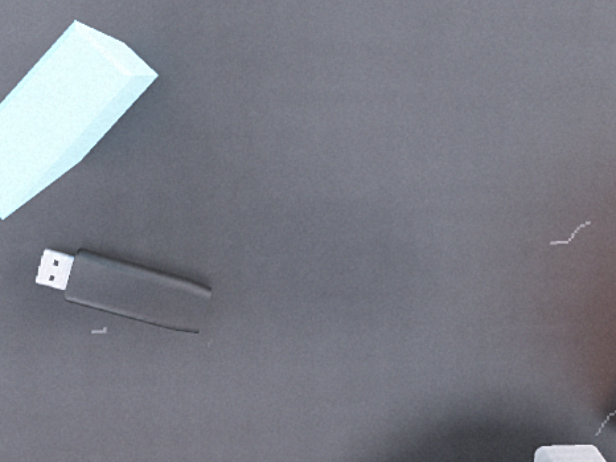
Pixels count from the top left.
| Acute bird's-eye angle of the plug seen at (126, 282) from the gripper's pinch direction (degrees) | 19° |
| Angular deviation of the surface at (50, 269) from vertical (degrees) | 90° |
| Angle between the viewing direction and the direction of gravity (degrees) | 13° |
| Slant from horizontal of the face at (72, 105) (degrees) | 0° |
